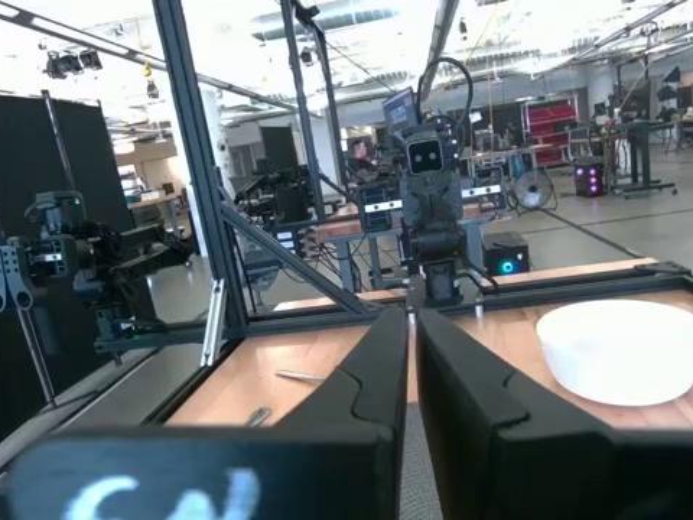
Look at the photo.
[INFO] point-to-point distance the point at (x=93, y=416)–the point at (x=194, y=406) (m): 1.55
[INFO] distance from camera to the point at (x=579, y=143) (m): 4.29
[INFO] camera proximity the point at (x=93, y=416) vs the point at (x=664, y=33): point at (x=93, y=416)
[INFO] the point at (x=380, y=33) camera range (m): 3.92
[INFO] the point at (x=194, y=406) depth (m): 0.64
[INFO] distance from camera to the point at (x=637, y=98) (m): 4.21
